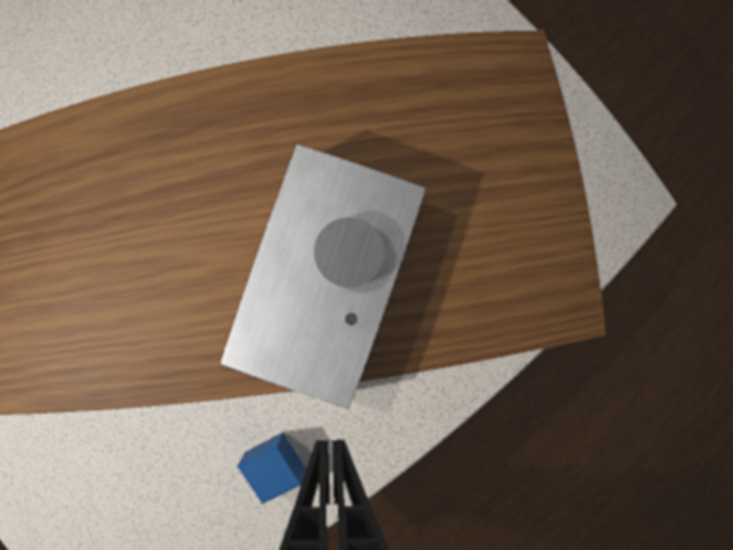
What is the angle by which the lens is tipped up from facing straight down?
3 degrees
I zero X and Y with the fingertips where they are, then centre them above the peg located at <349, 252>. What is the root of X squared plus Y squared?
6.7cm
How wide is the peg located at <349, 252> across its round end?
4.3cm
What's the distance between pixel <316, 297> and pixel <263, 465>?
13.0cm
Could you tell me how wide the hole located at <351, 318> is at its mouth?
0.8cm
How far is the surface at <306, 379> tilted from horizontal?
0 degrees
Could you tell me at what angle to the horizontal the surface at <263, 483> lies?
0 degrees
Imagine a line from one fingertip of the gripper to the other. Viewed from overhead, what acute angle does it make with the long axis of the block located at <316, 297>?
69 degrees
